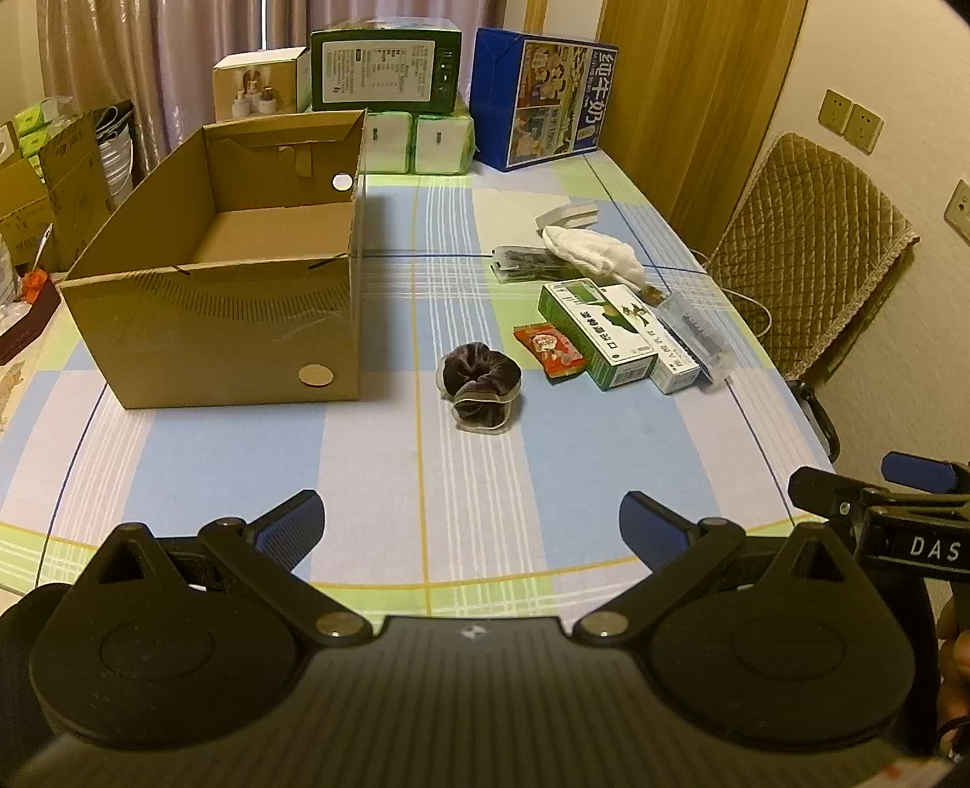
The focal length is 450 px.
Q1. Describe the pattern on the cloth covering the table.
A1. It has a plaid pattern of pale blue, white and green blocks with thin lines.

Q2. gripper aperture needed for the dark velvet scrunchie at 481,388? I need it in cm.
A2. 6.0 cm.

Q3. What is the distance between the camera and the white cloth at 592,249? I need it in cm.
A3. 43.5 cm.

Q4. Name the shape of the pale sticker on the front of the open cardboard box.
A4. Oval

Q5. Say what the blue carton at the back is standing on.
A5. The blue carton is standing on the table covered with a checked cloth.

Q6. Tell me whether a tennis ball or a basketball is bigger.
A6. A basketball is bigger than a tennis ball.

